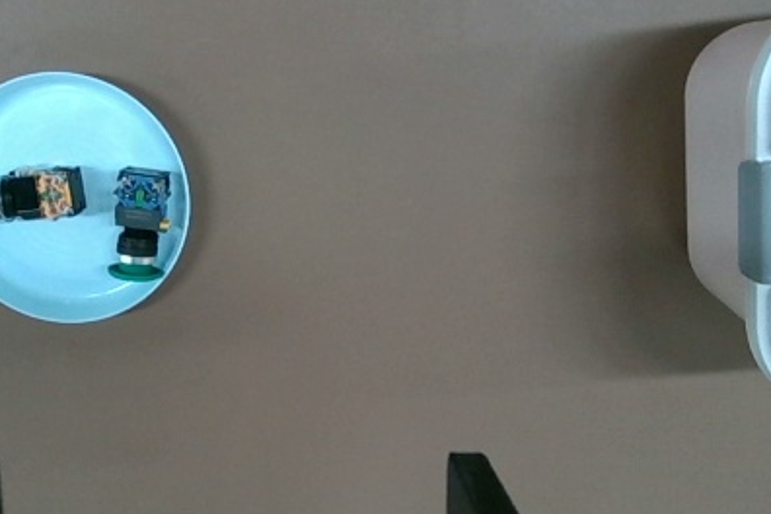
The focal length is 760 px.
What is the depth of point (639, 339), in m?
0.557
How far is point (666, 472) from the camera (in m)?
0.575
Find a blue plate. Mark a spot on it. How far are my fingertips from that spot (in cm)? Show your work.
Where the fingertips would meet: at (229, 471), depth ≈ 16.4 cm
Blue plate: at (43, 265), depth ≈ 56.5 cm
Ahead = object depth - fingertip depth = 56.5 - 16.4 = 40.1 cm
Right of the fingertips ≈ -16.4 cm
Down from the fingertips ≈ -0.2 cm
Distance = sqrt(ahead^2 + right^2 + down^2) = sqrt(40.1^2 + (-16.4)^2 + (-0.2)^2) = 43.3 cm
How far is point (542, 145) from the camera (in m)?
0.534
